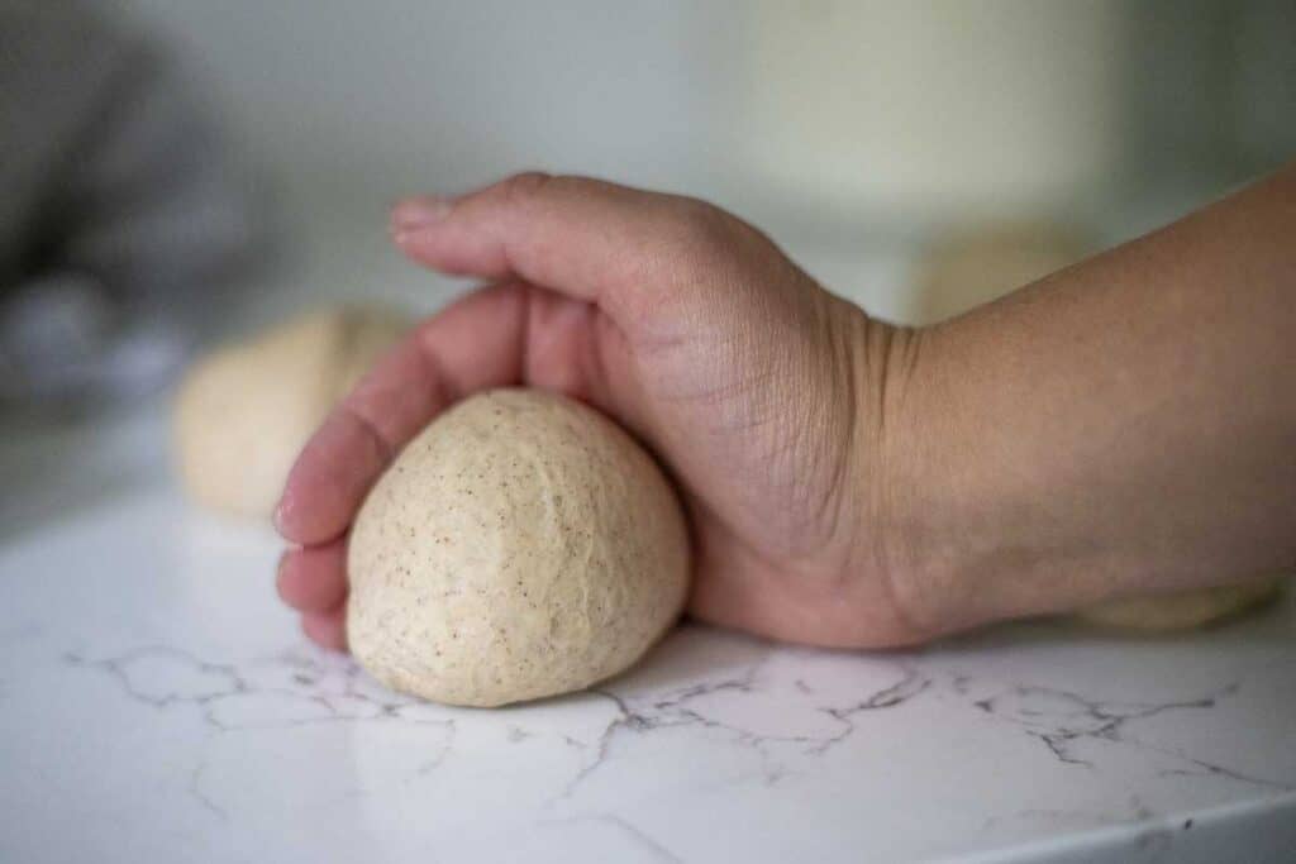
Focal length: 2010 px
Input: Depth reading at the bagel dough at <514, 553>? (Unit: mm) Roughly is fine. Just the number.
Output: 394
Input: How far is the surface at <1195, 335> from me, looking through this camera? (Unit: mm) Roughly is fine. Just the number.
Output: 369
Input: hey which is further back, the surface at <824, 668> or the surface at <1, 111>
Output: surface at <1, 111>
